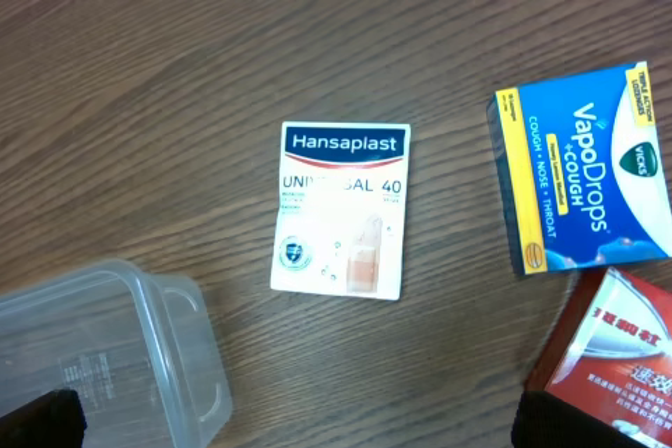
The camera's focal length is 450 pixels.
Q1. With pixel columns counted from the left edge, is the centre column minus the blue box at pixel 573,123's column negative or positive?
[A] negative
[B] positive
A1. [A]

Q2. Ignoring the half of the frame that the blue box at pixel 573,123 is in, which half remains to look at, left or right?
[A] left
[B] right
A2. [A]

